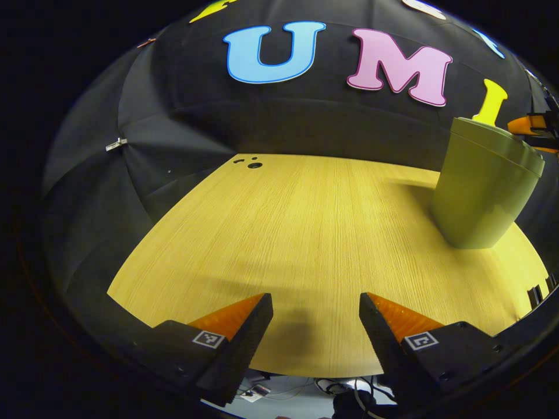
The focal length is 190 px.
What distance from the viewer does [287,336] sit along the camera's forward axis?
0.20 meters

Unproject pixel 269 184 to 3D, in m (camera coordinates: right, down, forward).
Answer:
(-0.030, -0.085, 0.549)

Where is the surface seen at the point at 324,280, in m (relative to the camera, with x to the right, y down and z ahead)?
(0.067, 0.128, 0.270)

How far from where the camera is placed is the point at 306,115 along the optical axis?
56.4 cm

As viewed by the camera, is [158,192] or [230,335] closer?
[230,335]

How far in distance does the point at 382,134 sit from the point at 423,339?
0.69 m

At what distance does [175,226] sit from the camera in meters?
0.41

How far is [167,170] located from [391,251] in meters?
0.82

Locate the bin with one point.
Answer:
[484, 186]

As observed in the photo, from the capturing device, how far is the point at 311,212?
422 millimetres

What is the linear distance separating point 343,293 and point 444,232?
29.6 centimetres

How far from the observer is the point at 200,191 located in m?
0.55

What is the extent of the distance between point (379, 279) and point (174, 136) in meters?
0.84

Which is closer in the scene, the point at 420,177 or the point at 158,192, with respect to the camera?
the point at 420,177

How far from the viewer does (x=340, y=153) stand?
2.137ft

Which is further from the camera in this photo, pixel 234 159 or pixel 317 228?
pixel 234 159

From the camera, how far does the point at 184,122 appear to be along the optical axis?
24.29 inches

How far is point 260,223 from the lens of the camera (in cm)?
40.2
